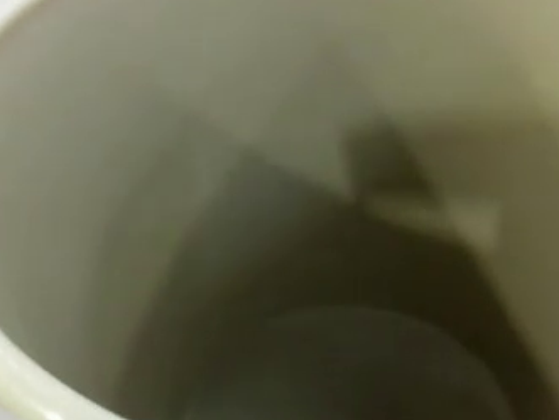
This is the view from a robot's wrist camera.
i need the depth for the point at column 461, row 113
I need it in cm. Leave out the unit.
12.4
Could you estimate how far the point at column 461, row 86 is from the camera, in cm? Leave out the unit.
12.2
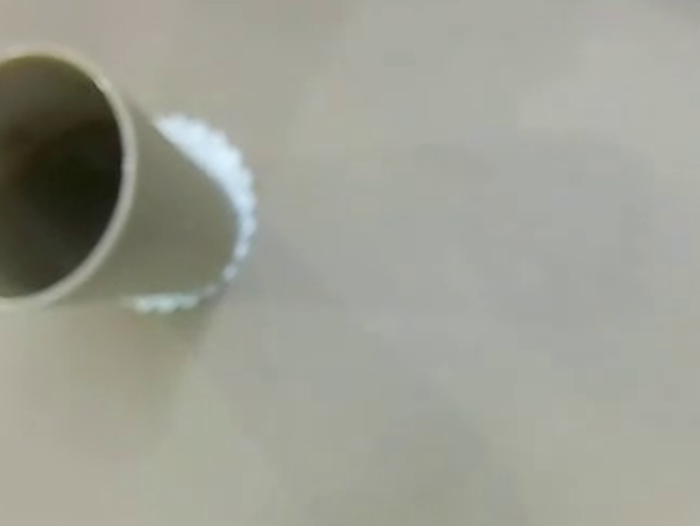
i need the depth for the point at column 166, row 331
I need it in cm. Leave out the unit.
39.2
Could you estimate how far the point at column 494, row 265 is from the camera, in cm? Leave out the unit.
37.4
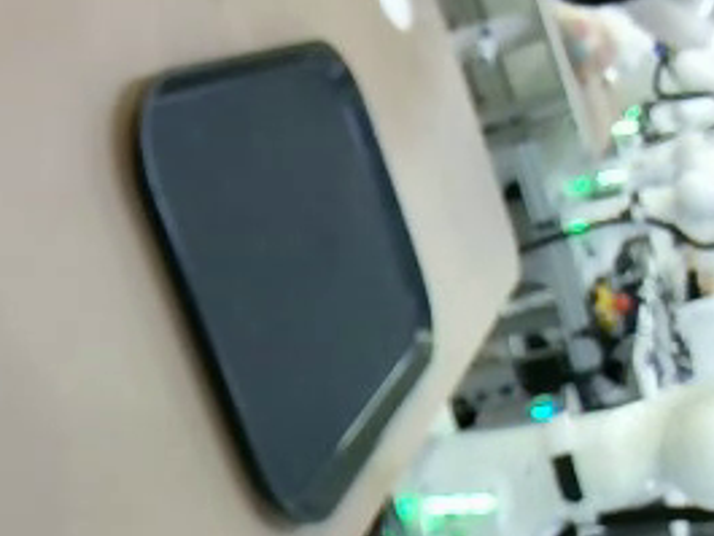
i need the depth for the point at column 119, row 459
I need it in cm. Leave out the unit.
41.5
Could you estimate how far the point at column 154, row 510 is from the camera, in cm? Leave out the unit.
42.6
